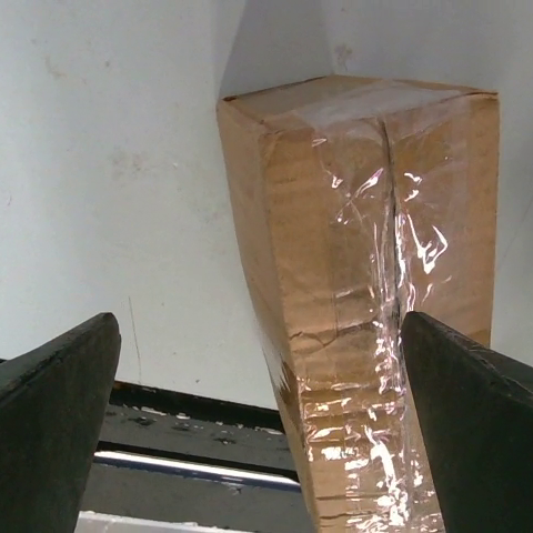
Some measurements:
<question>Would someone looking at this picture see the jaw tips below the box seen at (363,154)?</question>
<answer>Yes.</answer>
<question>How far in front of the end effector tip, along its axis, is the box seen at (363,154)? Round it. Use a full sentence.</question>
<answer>To be level with the box seen at (363,154), the gripper must still advance 3 cm.</answer>
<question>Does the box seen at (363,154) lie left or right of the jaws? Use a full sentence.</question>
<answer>Compared with the jaws, the box seen at (363,154) is off to the right.</answer>
